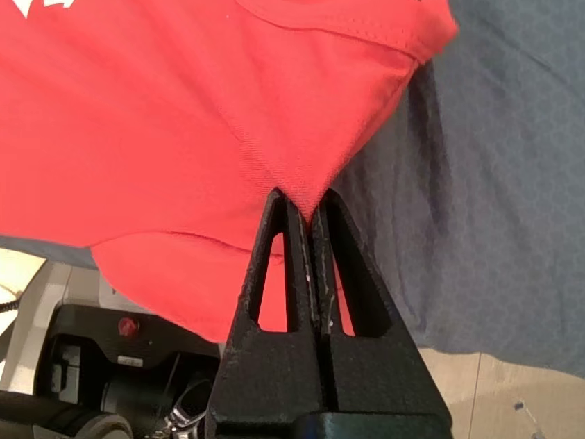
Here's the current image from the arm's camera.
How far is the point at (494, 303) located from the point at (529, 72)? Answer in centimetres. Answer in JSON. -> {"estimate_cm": 11.7}
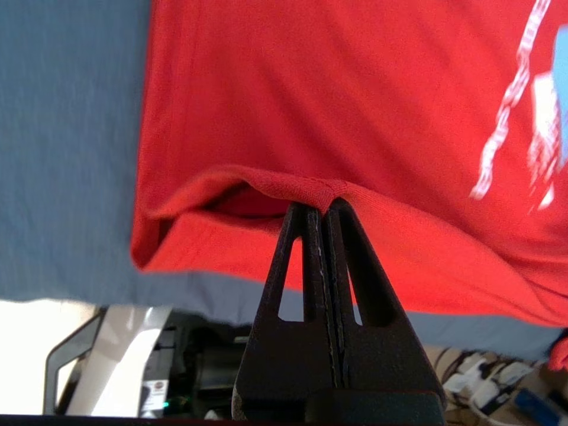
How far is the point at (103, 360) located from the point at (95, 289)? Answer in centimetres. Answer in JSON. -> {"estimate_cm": 42.1}
